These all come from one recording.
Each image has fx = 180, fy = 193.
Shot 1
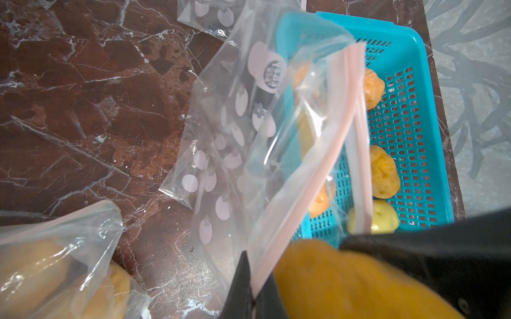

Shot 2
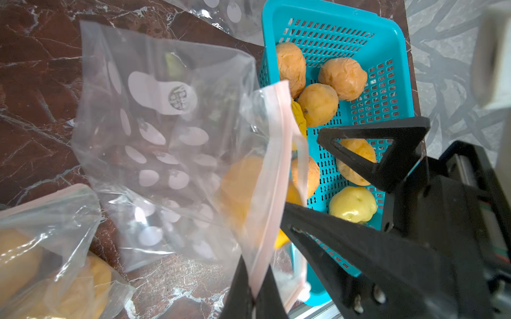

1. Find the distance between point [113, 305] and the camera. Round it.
approximately 21 centimeters
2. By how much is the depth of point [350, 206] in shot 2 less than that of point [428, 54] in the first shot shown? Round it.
14 centimeters
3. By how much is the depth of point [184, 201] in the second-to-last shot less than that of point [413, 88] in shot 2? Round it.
22 centimeters
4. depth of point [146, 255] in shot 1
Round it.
approximately 24 centimeters
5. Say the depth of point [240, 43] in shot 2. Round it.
approximately 30 centimeters
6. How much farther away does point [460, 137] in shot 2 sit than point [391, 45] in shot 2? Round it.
approximately 18 centimeters
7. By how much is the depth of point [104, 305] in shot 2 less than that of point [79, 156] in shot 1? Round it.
4 centimeters
